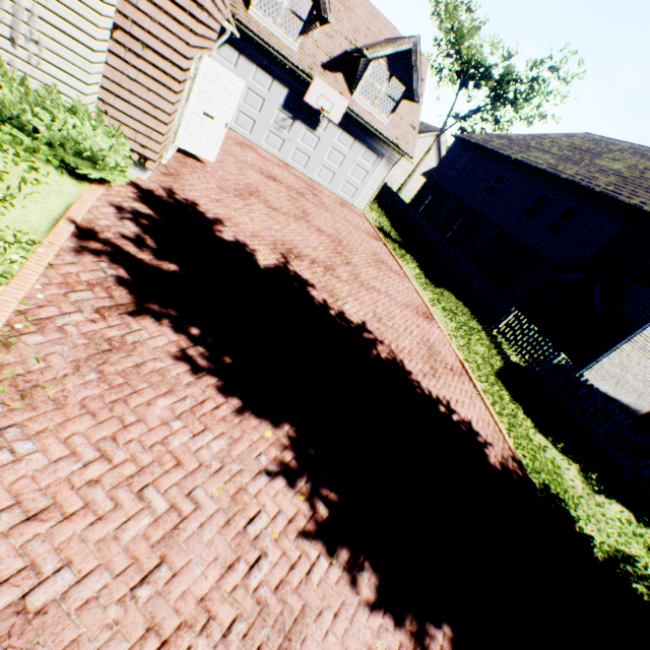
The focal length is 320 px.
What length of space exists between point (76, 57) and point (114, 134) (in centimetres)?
111

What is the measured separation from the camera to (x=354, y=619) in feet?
11.9

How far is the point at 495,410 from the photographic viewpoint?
9258 millimetres

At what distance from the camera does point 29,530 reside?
2.67 metres

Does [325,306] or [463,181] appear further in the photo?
[463,181]

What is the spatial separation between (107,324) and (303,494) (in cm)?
336

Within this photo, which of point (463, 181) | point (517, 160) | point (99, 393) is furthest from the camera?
point (463, 181)

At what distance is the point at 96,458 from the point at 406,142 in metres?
17.9

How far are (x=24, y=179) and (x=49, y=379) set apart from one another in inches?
137

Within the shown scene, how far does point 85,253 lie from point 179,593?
449cm

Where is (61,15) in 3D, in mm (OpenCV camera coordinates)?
(-3909, -4587, 4820)

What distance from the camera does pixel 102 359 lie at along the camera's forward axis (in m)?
3.88

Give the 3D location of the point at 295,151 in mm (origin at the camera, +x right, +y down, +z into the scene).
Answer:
(-1434, -8288, 15555)

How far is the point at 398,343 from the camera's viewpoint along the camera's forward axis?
8523 millimetres

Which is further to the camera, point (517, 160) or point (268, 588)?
point (517, 160)

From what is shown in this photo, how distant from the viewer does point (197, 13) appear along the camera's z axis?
5426 mm

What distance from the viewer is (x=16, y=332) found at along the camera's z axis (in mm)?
3543

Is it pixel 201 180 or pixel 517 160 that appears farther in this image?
pixel 517 160

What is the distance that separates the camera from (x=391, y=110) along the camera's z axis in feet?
50.3

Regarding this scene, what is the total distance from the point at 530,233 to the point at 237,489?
1981 centimetres

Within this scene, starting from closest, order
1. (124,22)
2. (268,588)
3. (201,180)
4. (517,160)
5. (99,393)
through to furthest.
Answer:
(268,588) → (99,393) → (124,22) → (201,180) → (517,160)

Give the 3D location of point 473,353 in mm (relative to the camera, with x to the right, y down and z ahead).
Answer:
(5129, 998, 11203)

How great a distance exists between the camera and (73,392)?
3.48 m
